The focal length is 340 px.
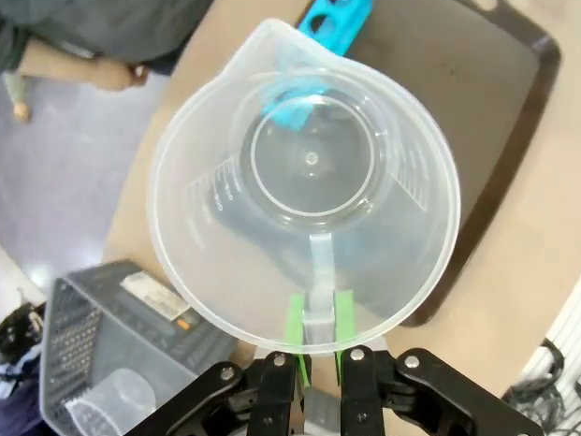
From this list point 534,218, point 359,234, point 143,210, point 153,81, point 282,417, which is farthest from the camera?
point 153,81

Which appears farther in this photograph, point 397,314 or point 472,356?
point 472,356

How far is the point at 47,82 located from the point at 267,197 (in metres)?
2.048

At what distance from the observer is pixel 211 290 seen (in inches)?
4.71

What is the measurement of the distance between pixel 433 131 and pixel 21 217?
231.3 cm

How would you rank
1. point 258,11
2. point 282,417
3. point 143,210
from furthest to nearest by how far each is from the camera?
point 143,210, point 258,11, point 282,417

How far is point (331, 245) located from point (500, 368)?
0.364 metres

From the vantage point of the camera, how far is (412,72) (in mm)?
336

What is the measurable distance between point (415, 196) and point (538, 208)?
1.049ft

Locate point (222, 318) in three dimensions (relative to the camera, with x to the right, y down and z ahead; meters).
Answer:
(-0.023, 0.034, 0.112)

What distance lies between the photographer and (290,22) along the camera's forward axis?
0.359 meters

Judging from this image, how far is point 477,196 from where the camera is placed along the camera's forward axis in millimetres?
339

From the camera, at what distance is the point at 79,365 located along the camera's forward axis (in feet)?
1.440

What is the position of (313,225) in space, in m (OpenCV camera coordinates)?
(0.013, 0.004, 0.191)

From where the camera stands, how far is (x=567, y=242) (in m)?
0.326

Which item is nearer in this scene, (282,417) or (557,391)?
(282,417)

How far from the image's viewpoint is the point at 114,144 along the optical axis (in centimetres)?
143.1

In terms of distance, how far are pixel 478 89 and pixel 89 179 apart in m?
1.683

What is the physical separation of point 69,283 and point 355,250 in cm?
31.5

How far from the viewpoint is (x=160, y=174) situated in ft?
0.333

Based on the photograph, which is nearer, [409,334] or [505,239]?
[505,239]

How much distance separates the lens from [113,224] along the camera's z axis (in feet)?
1.434

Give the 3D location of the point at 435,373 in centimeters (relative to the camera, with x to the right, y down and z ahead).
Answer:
(4.3, 4.6, 8.6)
